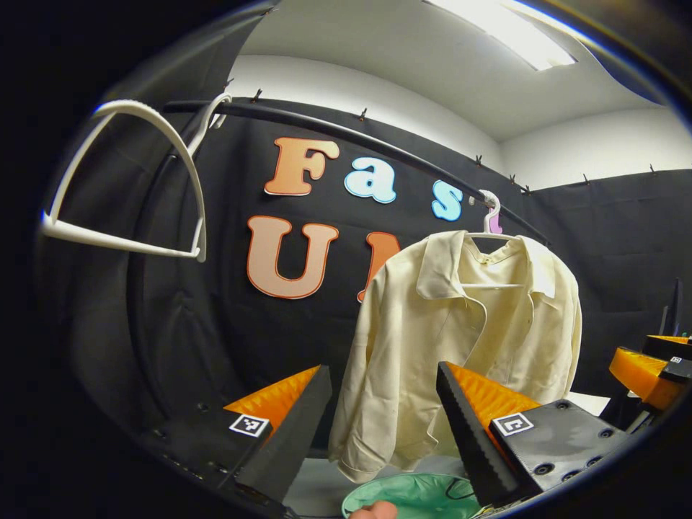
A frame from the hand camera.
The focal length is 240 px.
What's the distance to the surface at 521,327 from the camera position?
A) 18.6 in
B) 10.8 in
B
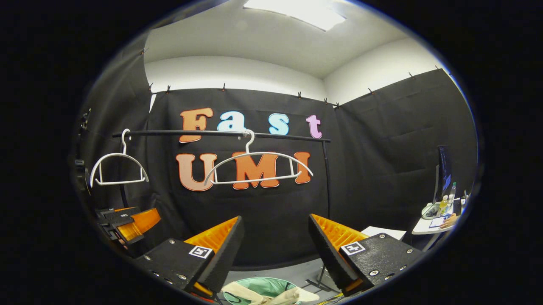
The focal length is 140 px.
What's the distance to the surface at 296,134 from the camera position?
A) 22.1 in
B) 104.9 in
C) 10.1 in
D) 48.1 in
D
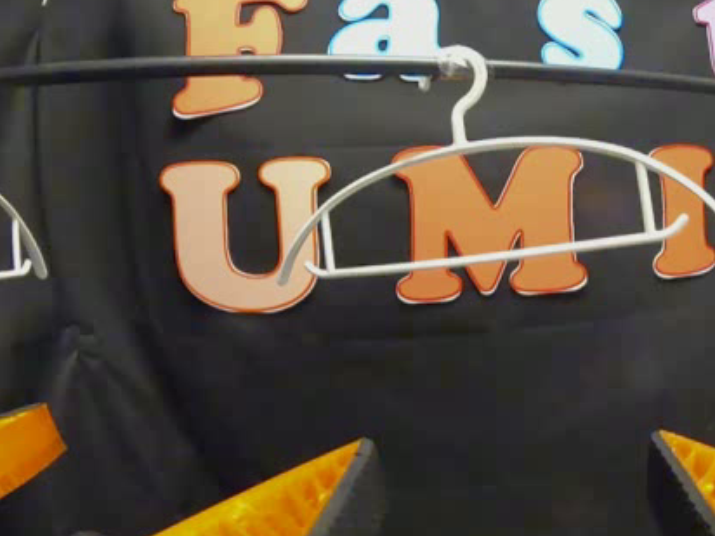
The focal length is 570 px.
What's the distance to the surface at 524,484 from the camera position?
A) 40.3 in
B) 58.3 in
A
